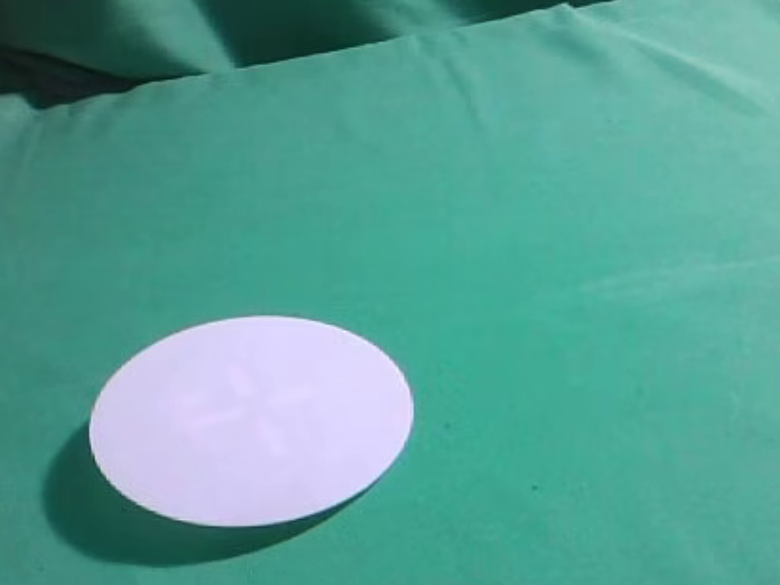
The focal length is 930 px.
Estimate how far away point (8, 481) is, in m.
0.346
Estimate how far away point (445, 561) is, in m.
0.290
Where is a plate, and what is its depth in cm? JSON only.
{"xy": [253, 420], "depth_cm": 34.5}
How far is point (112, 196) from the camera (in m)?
0.529
